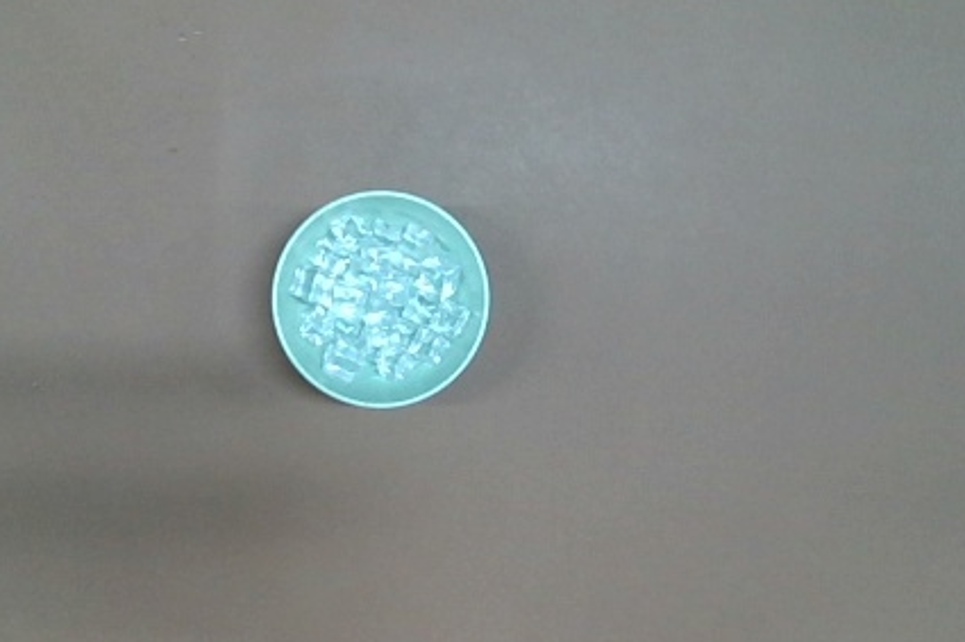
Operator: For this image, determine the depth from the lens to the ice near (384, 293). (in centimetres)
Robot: Roughly 57.3 cm from the viewpoint.
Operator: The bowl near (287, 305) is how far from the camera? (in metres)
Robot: The camera is 0.562 m from the bowl near (287, 305).
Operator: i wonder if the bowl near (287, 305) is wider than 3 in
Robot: yes
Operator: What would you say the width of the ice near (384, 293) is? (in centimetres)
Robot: I'd put it at 10.5 cm.
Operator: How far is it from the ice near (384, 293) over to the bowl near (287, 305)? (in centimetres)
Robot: Estimated: 6.4 cm.
